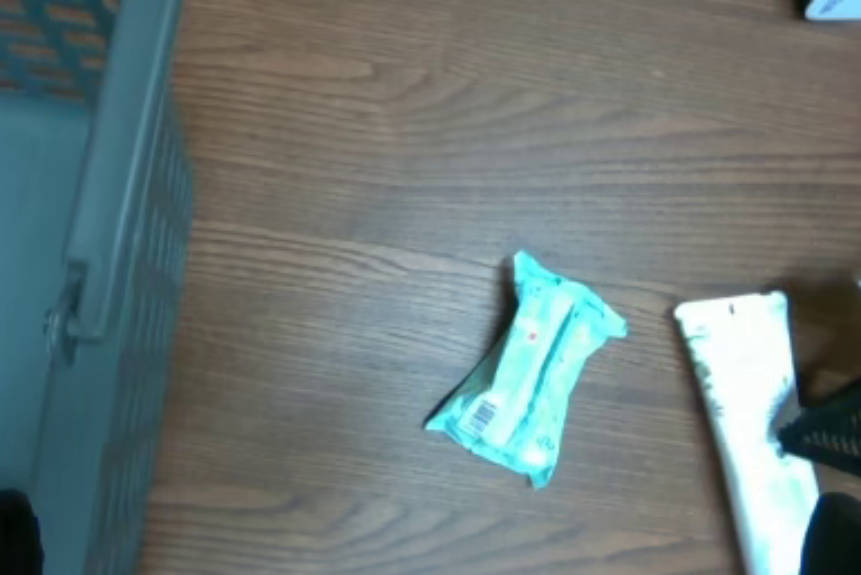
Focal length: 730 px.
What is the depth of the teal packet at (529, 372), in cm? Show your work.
True size ≈ 12.2 cm
Endpoints: (485, 457), (577, 283)
Apparent size = √((577 - 485)² + (457 - 283)²) = 197 px
Distance from the camera = focal length × true size / apparent size = 730 × 12.2 / 197 = 45.2 cm
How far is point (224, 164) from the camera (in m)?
0.473
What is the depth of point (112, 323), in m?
0.200
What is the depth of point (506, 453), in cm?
44.6
